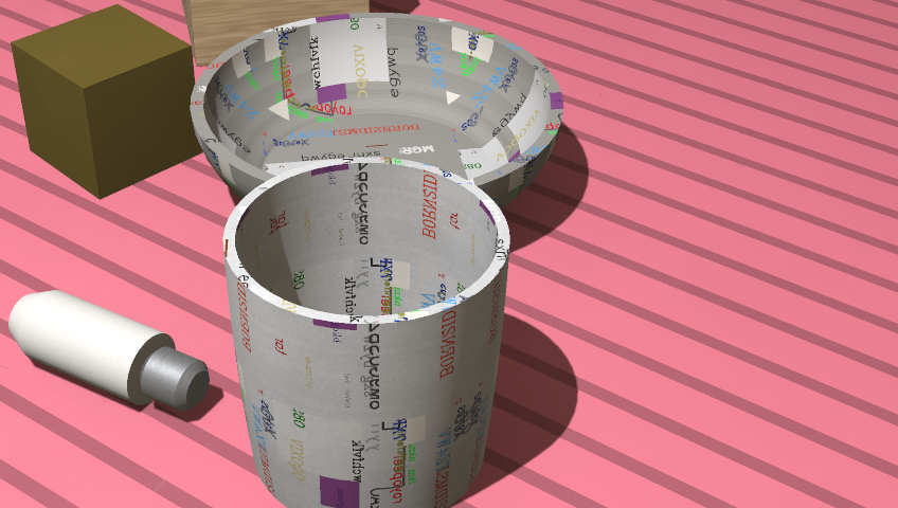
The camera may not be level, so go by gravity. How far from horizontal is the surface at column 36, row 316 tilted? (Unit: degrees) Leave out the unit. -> 35
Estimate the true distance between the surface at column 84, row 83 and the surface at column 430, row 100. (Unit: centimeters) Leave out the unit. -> 11.2
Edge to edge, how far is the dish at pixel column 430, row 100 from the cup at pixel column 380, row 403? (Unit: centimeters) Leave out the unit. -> 2.7
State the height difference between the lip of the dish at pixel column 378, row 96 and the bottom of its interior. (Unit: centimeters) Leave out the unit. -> 2.7
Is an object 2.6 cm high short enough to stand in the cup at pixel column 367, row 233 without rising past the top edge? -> Yes.
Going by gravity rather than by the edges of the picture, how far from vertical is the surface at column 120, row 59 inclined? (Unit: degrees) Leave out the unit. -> 90
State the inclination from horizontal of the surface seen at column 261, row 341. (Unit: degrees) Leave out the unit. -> 89
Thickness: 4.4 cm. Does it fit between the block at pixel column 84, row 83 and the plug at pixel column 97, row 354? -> Yes.
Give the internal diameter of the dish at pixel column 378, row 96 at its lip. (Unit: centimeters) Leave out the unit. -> 10.1
